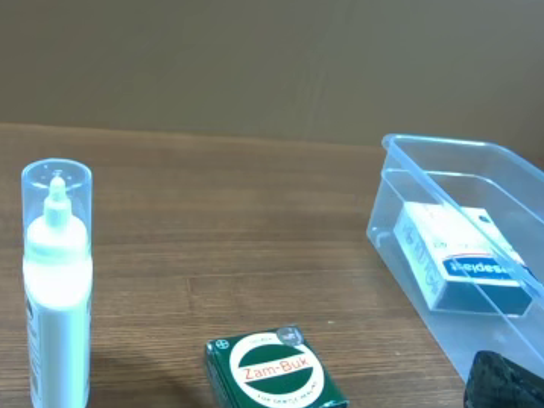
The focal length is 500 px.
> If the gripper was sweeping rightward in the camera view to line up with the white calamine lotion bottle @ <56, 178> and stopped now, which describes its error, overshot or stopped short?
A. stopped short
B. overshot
B.
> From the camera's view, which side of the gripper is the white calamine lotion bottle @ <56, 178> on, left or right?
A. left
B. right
A.
